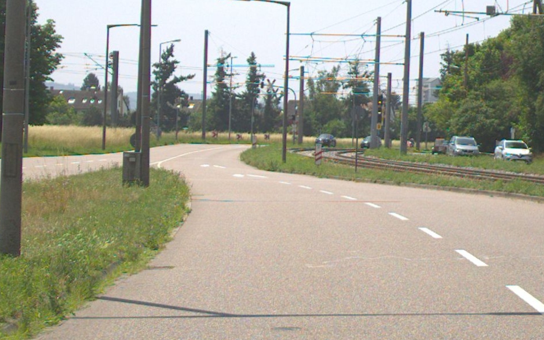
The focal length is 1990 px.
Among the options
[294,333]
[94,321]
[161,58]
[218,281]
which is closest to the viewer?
[294,333]

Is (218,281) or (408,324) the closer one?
(408,324)

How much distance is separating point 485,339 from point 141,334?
2.48 metres

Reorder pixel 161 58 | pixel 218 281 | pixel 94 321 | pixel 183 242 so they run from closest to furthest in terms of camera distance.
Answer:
pixel 94 321 < pixel 218 281 < pixel 183 242 < pixel 161 58

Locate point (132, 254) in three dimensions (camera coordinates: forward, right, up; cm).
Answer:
(2212, -154, -93)

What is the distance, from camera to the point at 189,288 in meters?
18.7

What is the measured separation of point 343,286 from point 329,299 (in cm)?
140

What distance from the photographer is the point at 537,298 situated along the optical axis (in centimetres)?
1711

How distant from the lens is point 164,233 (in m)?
26.2

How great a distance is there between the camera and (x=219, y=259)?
22771mm

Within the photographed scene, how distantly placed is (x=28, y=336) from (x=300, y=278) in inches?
250

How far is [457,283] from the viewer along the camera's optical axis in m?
18.8

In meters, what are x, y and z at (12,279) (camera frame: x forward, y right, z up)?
(16.08, -2.09, -0.88)

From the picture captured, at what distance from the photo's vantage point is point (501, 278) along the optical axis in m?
19.3

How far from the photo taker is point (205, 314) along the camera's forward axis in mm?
15942

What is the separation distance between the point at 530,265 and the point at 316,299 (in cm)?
462

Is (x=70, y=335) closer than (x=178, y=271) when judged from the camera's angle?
Yes

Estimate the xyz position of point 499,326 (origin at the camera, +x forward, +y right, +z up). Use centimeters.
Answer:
(1476, 169, -116)

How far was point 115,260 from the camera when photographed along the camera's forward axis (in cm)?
2058

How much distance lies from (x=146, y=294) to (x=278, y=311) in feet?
7.61

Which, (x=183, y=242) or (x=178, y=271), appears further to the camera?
(x=183, y=242)

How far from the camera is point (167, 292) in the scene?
59.3ft

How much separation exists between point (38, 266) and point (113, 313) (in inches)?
83.1
